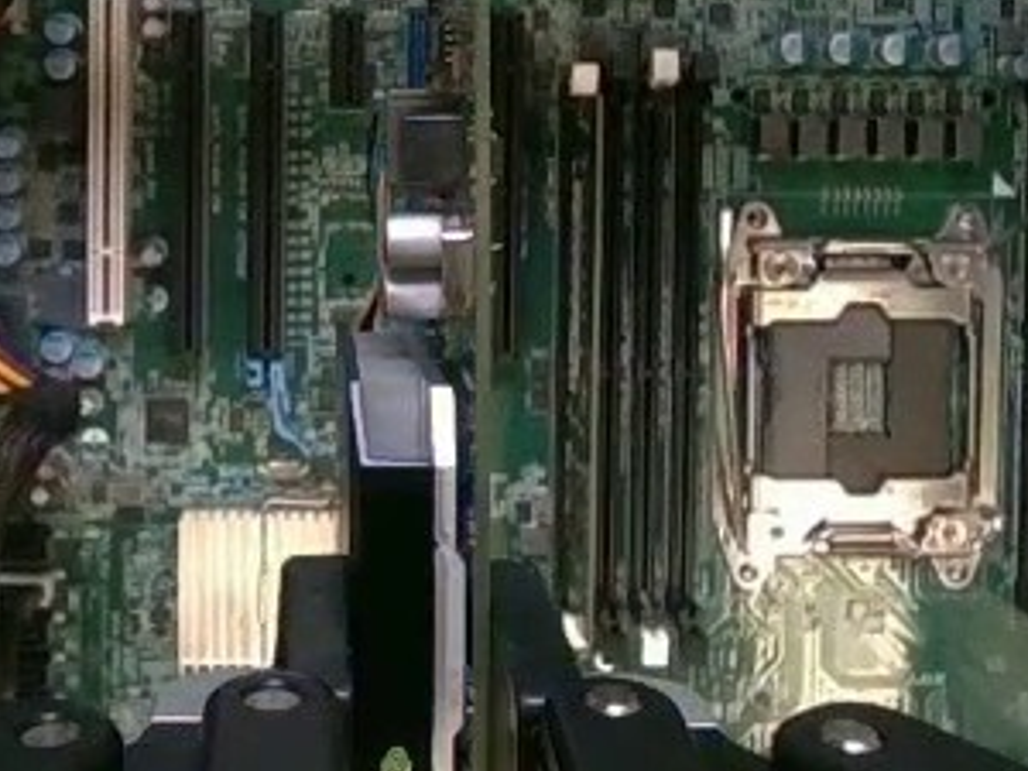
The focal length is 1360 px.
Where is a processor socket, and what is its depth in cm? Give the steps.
Pixel: (858, 344)
Opposite edges: (860, 238), (860, 553)
Size in the image = 553 − 238 = 315 px
True size ≈ 8.3 cm
Depth = focal length × true size / size in the image = 1360 × 8.3 / 315 = 35.8 cm
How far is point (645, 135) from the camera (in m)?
0.35
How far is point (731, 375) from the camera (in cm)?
35.3
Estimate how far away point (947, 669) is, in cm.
35.8
